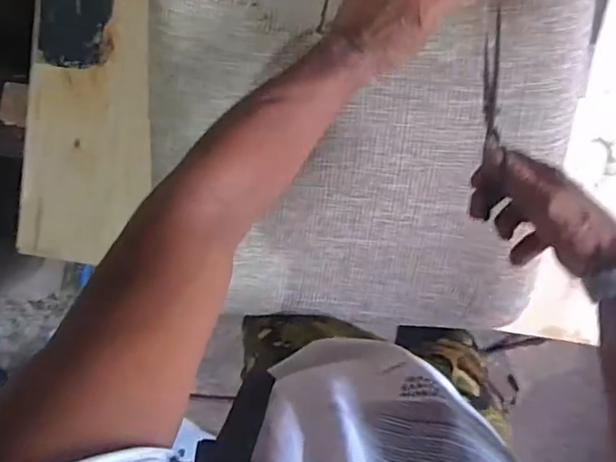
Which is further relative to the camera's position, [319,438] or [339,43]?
[339,43]

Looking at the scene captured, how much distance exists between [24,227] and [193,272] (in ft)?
1.95

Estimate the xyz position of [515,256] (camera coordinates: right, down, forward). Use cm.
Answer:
(18.2, 1.9, 48.5)

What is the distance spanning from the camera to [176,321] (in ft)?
0.93

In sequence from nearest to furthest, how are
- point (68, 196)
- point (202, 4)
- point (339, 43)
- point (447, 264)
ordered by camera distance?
point (339, 43), point (202, 4), point (447, 264), point (68, 196)

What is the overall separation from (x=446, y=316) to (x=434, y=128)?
26.2 cm

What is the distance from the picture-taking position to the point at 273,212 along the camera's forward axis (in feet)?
2.00

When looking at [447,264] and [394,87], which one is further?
[447,264]

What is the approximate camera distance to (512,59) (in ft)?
1.77

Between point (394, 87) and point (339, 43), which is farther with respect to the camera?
point (394, 87)

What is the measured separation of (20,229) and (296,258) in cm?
45.2

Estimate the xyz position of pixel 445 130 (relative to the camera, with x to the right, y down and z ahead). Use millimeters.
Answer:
(149, -112, 571)

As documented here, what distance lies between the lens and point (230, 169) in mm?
357

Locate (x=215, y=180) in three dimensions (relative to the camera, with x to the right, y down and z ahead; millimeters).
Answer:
(-65, -36, 348)

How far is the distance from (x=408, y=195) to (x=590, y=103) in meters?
0.36

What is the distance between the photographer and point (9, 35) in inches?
32.06

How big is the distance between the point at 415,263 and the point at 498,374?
2.816 ft

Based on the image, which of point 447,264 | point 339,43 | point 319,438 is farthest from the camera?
point 447,264

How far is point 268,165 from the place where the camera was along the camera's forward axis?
15.13 inches

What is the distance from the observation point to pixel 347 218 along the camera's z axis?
2.050 feet

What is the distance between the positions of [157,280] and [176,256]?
2.0 centimetres

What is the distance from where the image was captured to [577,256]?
420 mm

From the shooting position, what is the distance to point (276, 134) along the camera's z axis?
0.39 metres
